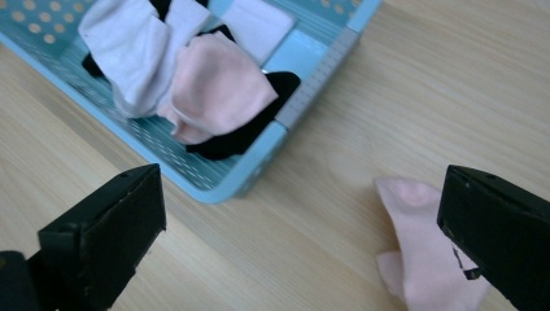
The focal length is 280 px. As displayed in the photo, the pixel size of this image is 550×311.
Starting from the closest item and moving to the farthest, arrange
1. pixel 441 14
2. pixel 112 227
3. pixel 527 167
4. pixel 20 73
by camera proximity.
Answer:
pixel 112 227 < pixel 527 167 < pixel 441 14 < pixel 20 73

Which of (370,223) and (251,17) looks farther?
(251,17)

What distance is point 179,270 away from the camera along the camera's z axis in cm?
23.6

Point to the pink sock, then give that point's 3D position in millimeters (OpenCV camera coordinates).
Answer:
(420, 253), at (101, 68, 193)

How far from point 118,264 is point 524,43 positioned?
0.342 meters

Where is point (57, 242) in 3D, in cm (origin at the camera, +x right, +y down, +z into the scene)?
(-4.1, 1.7, 5.3)

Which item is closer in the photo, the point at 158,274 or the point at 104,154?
the point at 158,274

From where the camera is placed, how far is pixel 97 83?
295 millimetres

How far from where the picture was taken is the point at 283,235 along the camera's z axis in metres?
0.232

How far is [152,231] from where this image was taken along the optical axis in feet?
0.267

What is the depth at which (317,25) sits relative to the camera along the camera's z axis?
276mm

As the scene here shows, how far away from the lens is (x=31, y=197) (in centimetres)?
27.3

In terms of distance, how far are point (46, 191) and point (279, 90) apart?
24.7cm

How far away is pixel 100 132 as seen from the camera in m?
0.280

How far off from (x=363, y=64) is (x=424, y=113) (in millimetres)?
71

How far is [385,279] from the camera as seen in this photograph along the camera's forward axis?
0.704ft

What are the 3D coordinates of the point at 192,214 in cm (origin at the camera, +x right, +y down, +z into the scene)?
(-7.2, 5.2, 24.7)

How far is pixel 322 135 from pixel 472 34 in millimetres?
169
